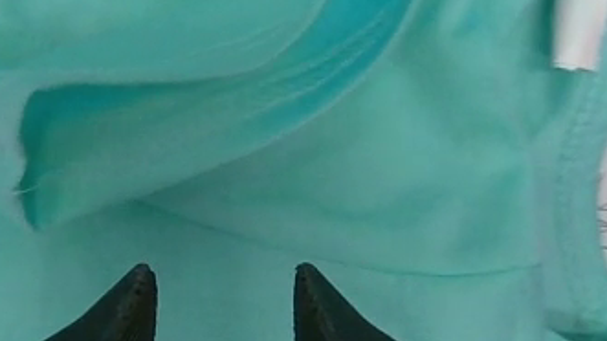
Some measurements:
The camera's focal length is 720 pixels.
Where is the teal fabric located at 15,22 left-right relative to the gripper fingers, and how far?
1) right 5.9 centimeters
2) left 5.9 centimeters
2
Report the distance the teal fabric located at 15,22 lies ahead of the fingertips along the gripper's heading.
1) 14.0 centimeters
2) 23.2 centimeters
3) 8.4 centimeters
3
